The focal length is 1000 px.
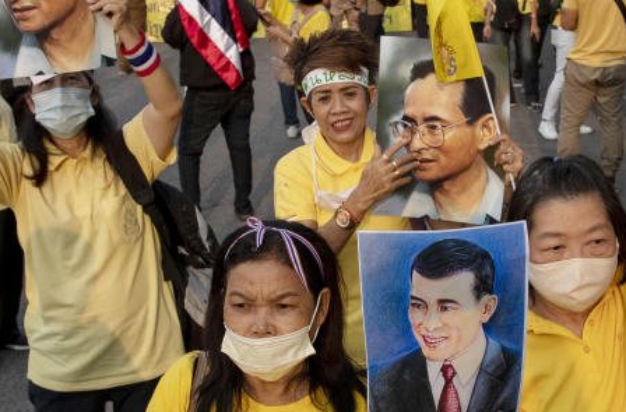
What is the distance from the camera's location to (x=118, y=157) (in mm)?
3015

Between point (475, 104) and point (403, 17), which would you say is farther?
point (403, 17)

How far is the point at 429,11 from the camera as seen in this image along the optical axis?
2803 mm

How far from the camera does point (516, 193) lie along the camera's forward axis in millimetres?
2073

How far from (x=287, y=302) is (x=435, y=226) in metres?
0.91

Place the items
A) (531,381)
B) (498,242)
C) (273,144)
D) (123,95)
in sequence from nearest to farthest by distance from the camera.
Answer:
(498,242) → (531,381) → (273,144) → (123,95)

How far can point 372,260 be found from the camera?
64.7 inches

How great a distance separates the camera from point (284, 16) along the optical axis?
388 inches

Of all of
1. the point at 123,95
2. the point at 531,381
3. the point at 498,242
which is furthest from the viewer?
the point at 123,95

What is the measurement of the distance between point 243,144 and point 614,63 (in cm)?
280

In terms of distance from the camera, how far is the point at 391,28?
14.9 metres

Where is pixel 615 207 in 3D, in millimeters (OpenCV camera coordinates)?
(624, 3, 2033)

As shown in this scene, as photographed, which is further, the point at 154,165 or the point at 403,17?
the point at 403,17

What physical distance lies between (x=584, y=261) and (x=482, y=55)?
3.96ft

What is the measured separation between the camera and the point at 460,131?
2904mm

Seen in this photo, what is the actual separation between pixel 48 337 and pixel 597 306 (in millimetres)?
1734

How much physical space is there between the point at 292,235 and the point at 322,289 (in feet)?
0.44

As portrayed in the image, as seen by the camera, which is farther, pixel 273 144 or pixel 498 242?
pixel 273 144

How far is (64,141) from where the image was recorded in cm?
303

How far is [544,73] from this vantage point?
544 inches

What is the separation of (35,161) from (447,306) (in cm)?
174

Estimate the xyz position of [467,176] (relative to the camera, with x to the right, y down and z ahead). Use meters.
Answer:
(0.45, -0.09, 2.88)

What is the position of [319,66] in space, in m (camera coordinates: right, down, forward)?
(0.02, -0.44, 3.17)
